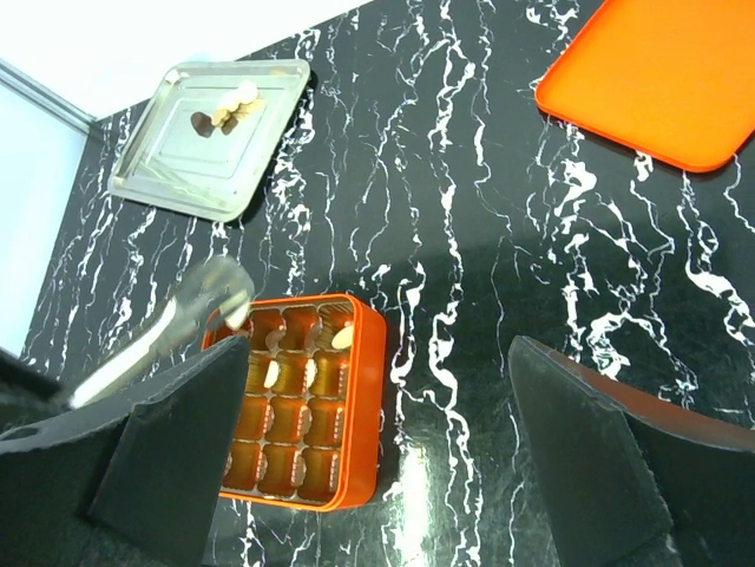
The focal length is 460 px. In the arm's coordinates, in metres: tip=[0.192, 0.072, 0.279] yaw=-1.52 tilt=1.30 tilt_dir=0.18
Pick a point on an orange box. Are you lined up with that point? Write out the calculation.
Orange box: at (308, 431)
Spot straight below the gripper: (530, 428)
Gap right in the picture: about -0.198 m
Gap up in the picture: about 0.007 m
Picture right, in the arm's axes = (cos(yaw), sin(yaw)) = (cos(-1.52), sin(-1.52)) = (0.051, -0.999)
Picture up, in the arm's axes = (-sin(yaw), cos(yaw)) = (0.999, 0.051)
Move = gap right * picture right + gap up * picture up = -0.198 * (0.051, -0.999) + 0.007 * (0.999, 0.051) = (-0.003, 0.198) m
New position = tip + move = (0.192, 0.072) + (-0.003, 0.198) = (0.189, 0.270) m
Length of the move = sqrt((-0.003)^2 + 0.198^2) = 0.198 m
Lined up (within 0.02 m)? 0.198 >= 0.02, so no
